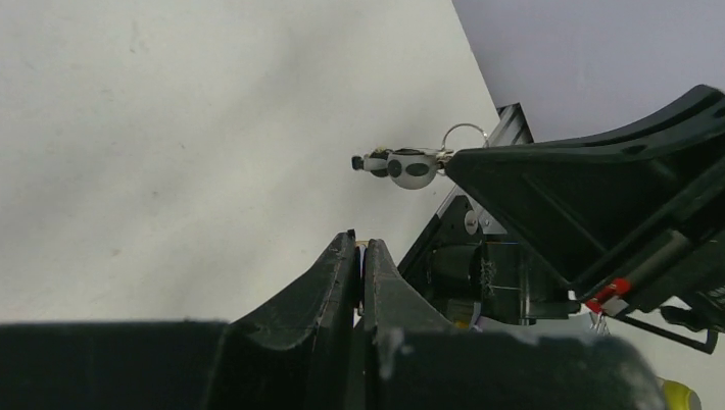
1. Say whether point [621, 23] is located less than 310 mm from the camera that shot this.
No
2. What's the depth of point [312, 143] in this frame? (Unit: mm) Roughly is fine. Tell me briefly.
Roughly 391 mm.
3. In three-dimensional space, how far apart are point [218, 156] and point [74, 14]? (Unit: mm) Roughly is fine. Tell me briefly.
Just about 122 mm.
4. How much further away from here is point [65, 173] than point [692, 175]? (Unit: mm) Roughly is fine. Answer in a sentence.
It's 96 mm farther away.
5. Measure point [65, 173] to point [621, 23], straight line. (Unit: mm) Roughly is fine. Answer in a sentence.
That's roughly 579 mm.
